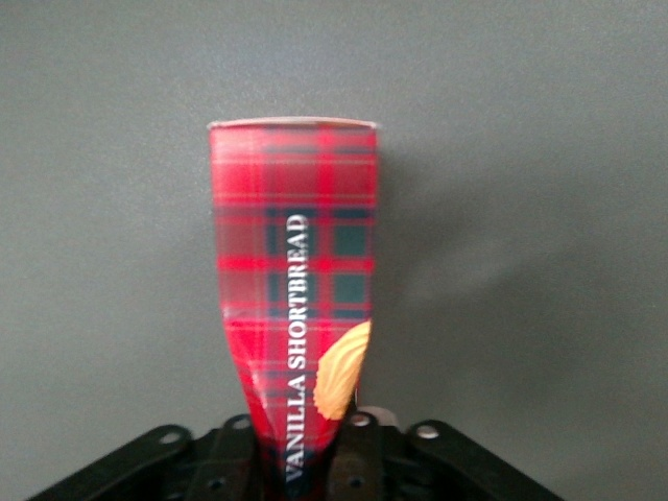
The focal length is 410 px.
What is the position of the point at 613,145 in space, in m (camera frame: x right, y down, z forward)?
(0.127, -0.051, 0.185)

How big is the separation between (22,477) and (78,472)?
0.20m

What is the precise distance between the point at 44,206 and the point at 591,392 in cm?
29.5

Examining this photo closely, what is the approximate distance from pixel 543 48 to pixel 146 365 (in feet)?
0.82

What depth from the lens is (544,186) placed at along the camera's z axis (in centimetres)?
19.0

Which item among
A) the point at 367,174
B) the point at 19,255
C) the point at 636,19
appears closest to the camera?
the point at 367,174

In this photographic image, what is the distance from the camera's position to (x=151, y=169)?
0.20 m

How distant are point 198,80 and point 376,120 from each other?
0.09m

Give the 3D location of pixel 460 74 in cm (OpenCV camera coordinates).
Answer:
(5.6, -8.2, 18.3)

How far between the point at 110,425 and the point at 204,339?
3.03 inches

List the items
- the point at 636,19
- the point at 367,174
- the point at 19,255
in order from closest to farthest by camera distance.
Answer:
the point at 367,174, the point at 636,19, the point at 19,255

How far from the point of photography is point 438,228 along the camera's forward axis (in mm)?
196

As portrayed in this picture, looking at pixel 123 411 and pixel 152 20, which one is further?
pixel 123 411

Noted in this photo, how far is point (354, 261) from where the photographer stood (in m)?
0.10

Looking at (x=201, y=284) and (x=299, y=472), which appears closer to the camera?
(x=299, y=472)

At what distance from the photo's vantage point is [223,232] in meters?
0.10

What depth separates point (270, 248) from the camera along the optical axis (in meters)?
0.10

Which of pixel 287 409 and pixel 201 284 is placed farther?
pixel 201 284

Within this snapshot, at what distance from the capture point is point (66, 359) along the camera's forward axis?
218mm

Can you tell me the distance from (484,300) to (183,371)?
0.16 meters

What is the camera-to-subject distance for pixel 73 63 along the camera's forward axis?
0.19 metres

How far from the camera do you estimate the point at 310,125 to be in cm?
9.1

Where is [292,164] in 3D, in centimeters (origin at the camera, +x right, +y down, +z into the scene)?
(-1.0, -2.1, 9.2)
